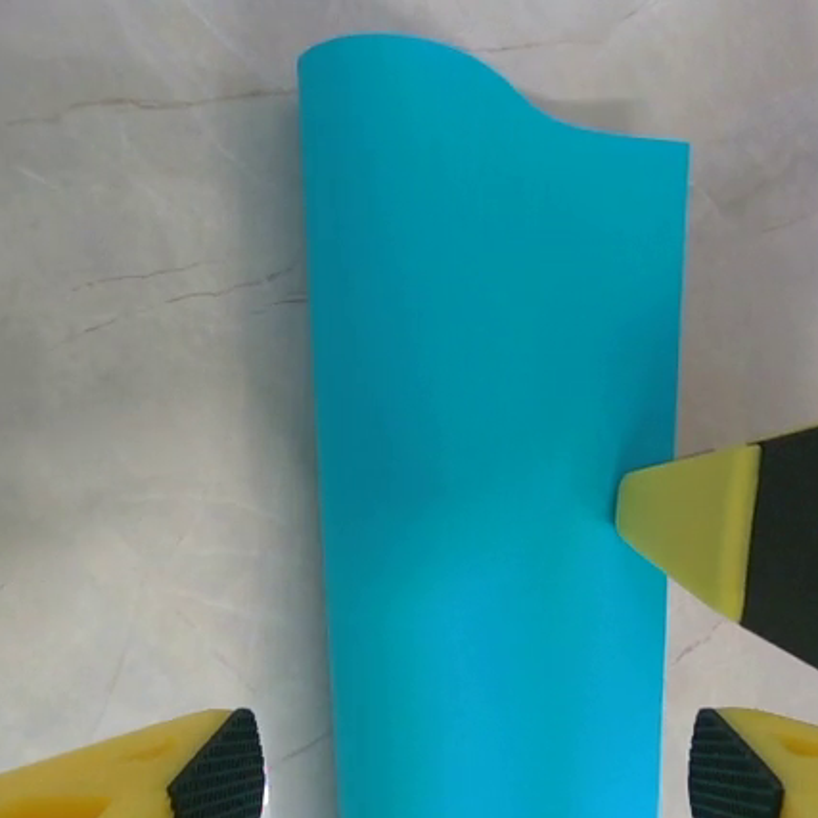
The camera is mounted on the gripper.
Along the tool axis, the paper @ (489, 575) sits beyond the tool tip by 2.4 in.
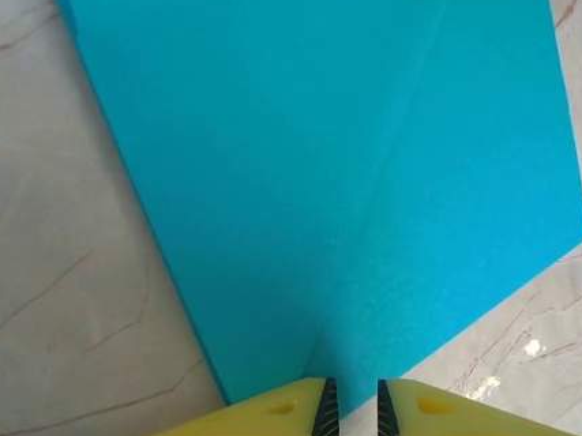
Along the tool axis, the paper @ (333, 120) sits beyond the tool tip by 0.7 in.
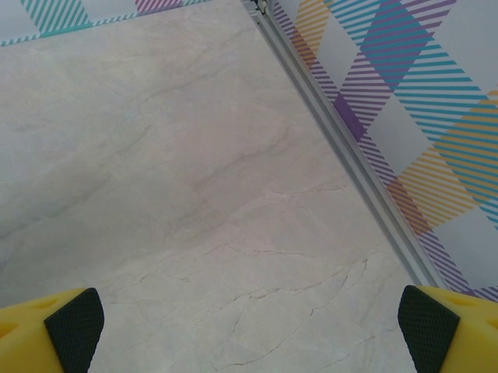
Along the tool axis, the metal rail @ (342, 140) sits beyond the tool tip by 16.2 in.
